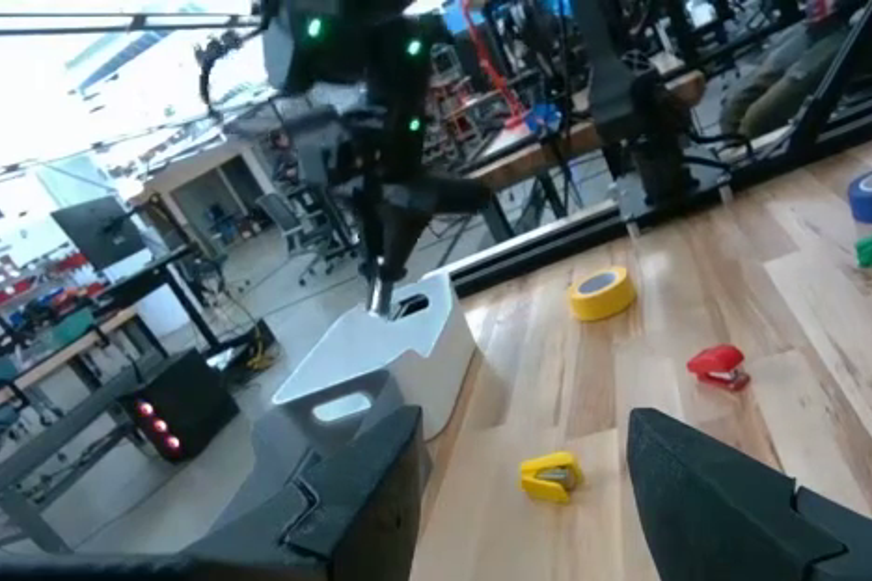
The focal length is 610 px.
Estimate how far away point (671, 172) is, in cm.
69.9
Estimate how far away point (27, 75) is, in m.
3.98
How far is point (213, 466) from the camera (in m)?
3.17
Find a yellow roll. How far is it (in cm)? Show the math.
Position in the image: (599, 295)
Endpoints: (570, 308), (630, 282)
Span in the image = sqrt((630 - 570)**2 + (308 - 282)**2) = 65 px
True span ~ 6.1 cm
Distance from the camera = focal length * true span / span in the image = 610 * 6.1 / 65 = 57.2 cm
